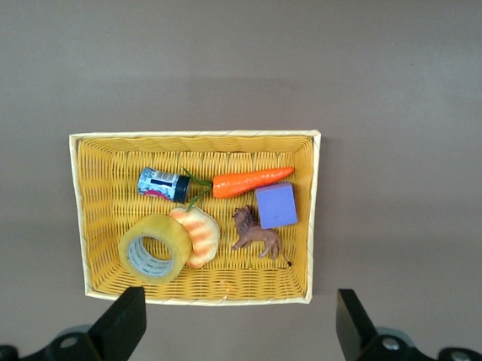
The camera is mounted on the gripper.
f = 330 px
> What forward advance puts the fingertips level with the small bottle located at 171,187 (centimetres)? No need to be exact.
Roughly 37 centimetres
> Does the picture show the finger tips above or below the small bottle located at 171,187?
Below
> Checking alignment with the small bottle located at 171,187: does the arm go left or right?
Left
